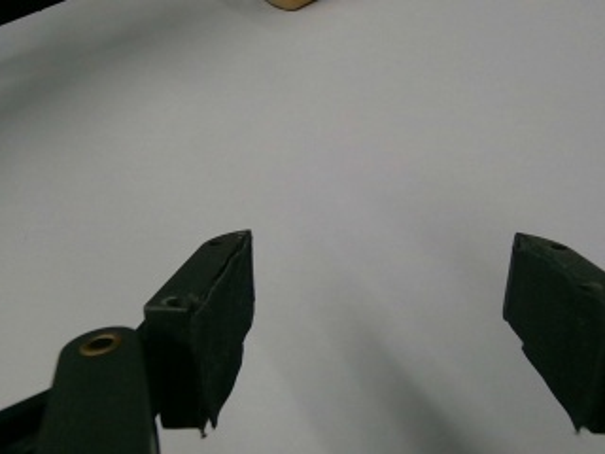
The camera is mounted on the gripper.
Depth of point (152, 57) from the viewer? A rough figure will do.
36 centimetres
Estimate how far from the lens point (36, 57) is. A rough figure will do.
41 centimetres
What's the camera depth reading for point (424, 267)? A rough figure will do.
17 centimetres
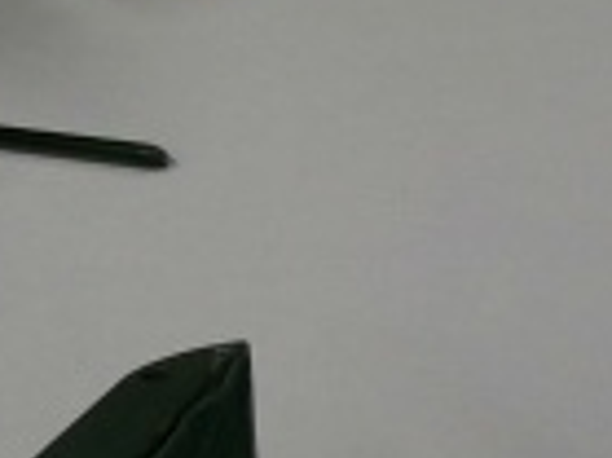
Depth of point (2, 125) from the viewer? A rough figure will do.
34 centimetres
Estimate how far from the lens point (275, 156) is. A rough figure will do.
30 centimetres
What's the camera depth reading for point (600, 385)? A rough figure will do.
20 centimetres
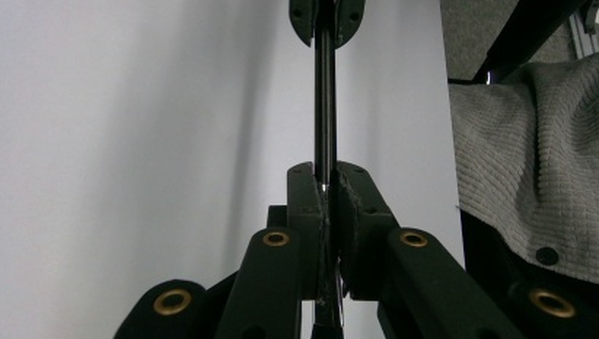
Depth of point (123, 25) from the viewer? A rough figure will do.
23 centimetres
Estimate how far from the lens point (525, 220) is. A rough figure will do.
28 centimetres
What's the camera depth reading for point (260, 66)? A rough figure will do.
22 centimetres
